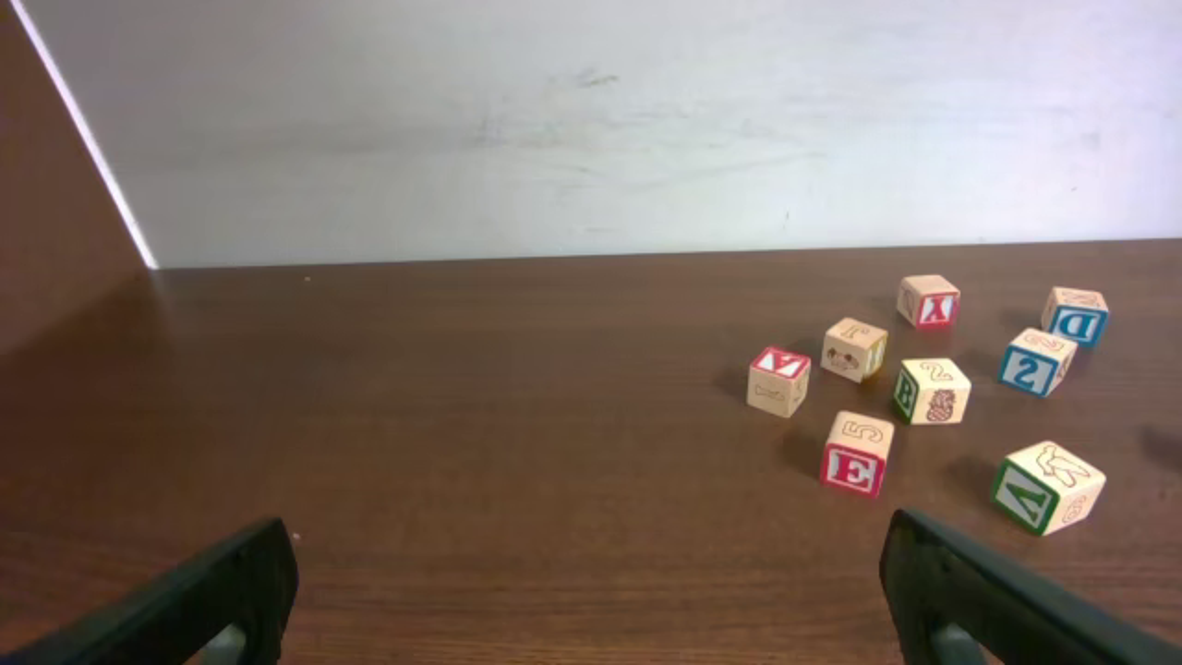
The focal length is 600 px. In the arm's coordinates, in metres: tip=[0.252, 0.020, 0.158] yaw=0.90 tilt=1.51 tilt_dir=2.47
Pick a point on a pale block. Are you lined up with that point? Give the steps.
Pale block: pixel (856, 340)
Spot straight below the gripper: below the picture
Error right in the picture ≈ 0.169 m
Error up in the picture ≈ 0.280 m
Picture right, in the arm's axes = (cos(yaw), sin(yaw)) = (cos(0.90), sin(0.90)) = (0.622, 0.783)
Picture up, in the arm's axes = (-sin(yaw), cos(yaw)) = (-0.783, 0.622)
Move = error right * picture right + error up * picture up = 0.169 * (0.622, 0.783) + 0.280 * (-0.783, 0.622) = (-0.114, 0.306) m
Target = tip + move = (0.252, 0.020) + (-0.114, 0.306) = (0.138, 0.326) m
Distance to move = sqrt((-0.114)^2 + 0.306^2) = 0.327 m
Lined up (within 0.02 m)? 0.327 >= 0.02, so no
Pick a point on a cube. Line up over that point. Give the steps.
Cube: pixel (1048, 483)
Spot straight below the gripper: below the picture
Error right in the picture ≈ 0.211 m
Error up in the picture ≈ 0.146 m
Picture right, in the arm's axes = (cos(yaw), sin(yaw)) = (cos(0.90), sin(0.90)) = (0.622, 0.783)
Picture up, in the arm's axes = (-sin(yaw), cos(yaw)) = (-0.783, 0.622)
Move = error right * picture right + error up * picture up = 0.211 * (0.622, 0.783) + 0.146 * (-0.783, 0.622) = (0.017, 0.256) m
Target = tip + move = (0.252, 0.020) + (0.017, 0.256) = (0.269, 0.276) m
Distance to move = sqrt(0.017^2 + 0.256^2) = 0.257 m
Lined up before the move (within 0.02 m)? 0.257 >= 0.02, so no
